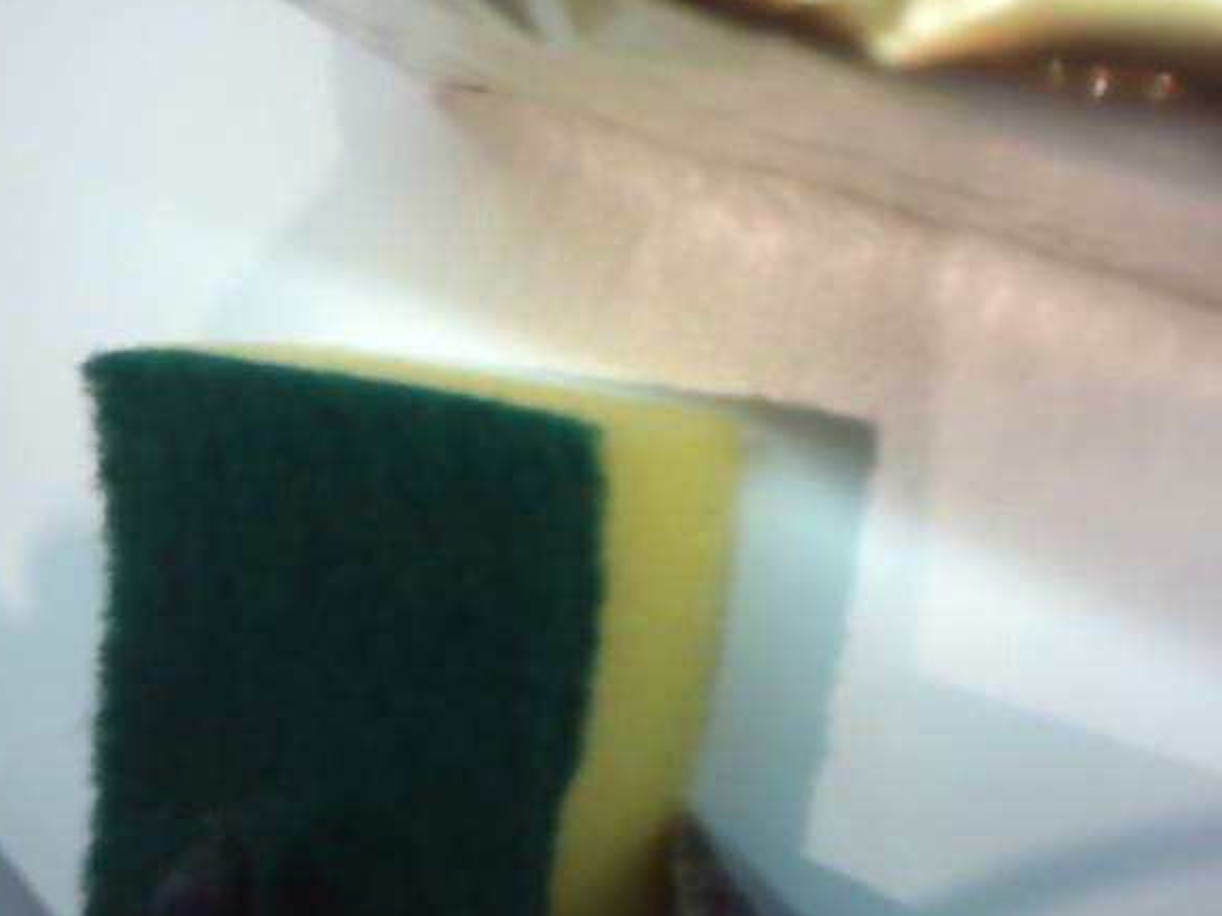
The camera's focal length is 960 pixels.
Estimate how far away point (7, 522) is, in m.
0.174
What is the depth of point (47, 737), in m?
0.170
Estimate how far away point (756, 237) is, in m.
0.090
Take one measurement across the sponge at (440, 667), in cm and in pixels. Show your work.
True size ≈ 6.7 cm
Opposite edges: (107, 640), (704, 689)
Size in pixels = √((704 − 107)² + (689 − 640)²) = 599 px
